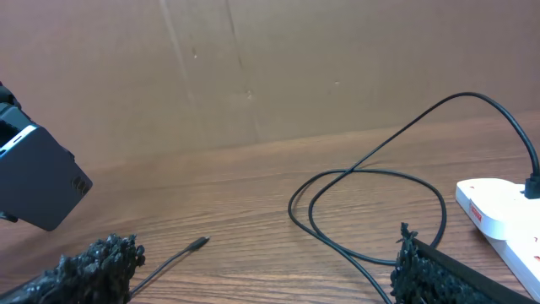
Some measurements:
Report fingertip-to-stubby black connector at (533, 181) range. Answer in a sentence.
From the end effector fingertips to the stubby black connector at (533, 181) it is 31.3 cm.
